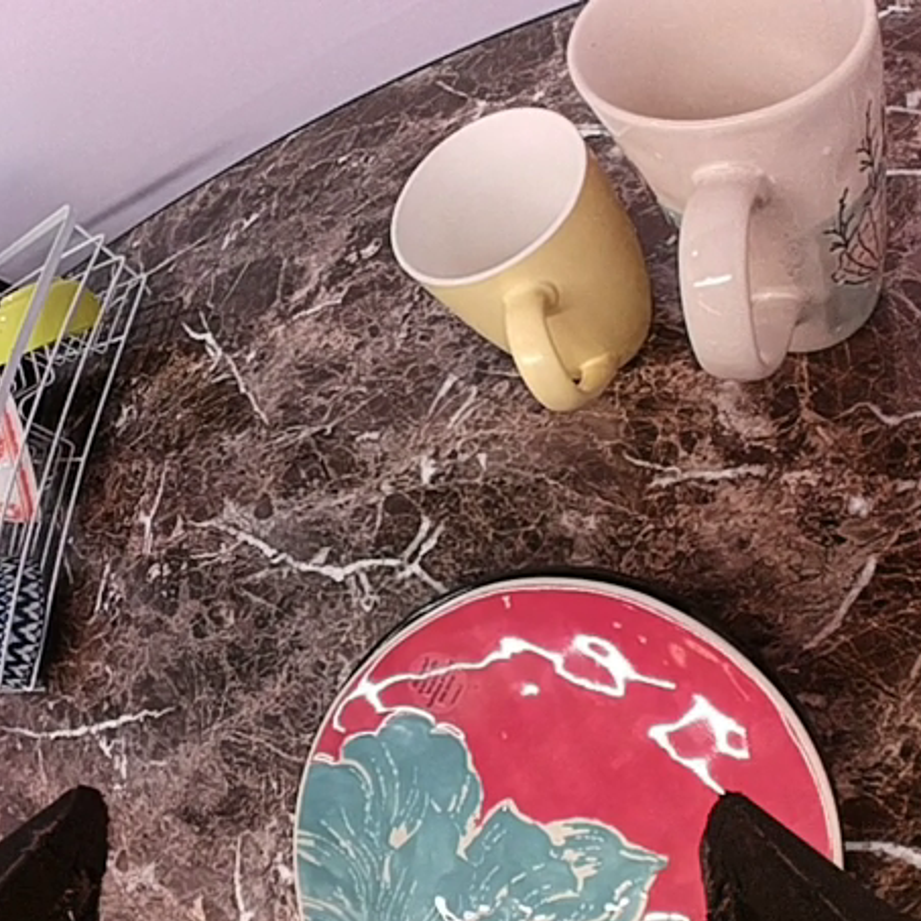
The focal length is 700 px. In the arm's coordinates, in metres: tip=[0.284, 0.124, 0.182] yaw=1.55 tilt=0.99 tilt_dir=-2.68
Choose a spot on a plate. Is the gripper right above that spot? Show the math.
Plate: at (515, 777)
Spot straight below the gripper: (668, 782)
Offset right in the image ≈ -0.059 m
Offset up in the image ≈ 0.006 m
Image right, in the arm's axes = (cos(yaw), sin(yaw)) = (cos(1.55), sin(1.55)) = (0.021, 1.000)
Image up, in the arm's axes = (-sin(yaw), cos(yaw)) = (-1.000, 0.021)
Move = offset right × image right + offset up × image up = -0.059 × (0.021, 1.000) + 0.006 × (-1.000, 0.021) = (-0.007, -0.059) m
Target = tip + move = (0.284, 0.124) + (-0.007, -0.059) = (0.277, 0.065) m
Length of the move = √((-0.007)² + (-0.059)²) = 0.059 m
Lined up (within 0.02 m)? 0.059 ≥ 0.02, so no
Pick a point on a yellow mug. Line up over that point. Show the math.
Yellow mug: at (511, 224)
Spot straight below the gripper: (668, 782)
Offset right in the image ≈ -0.021 m
Offset up in the image ≈ 0.212 m
Image right, in the arm's axes = (cos(yaw), sin(yaw)) = (cos(1.55), sin(1.55)) = (0.021, 1.000)
Image up, in the arm's axes = (-sin(yaw), cos(yaw)) = (-1.000, 0.021)
Move = offset right × image right + offset up × image up = -0.021 × (0.021, 1.000) + 0.212 × (-1.000, 0.021) = (-0.212, -0.017) m
Target = tip + move = (0.284, 0.124) + (-0.212, -0.017) = (0.072, 0.107) m
Length of the move = √((-0.212)² + (-0.017)²) = 0.213 m
Lined up before the move (within 0.02 m)? 0.213 ≥ 0.02, so no
